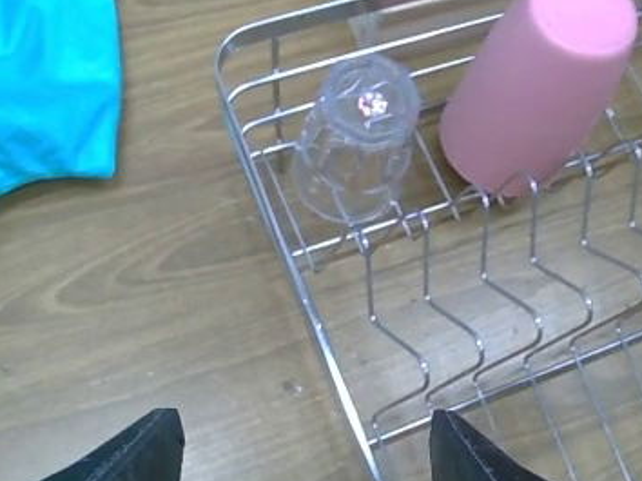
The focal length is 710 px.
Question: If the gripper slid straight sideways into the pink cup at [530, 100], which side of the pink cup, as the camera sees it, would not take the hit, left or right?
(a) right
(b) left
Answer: a

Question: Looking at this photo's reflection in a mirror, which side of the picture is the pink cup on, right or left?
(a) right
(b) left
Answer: b

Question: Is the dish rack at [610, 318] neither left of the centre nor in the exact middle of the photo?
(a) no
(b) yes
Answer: b

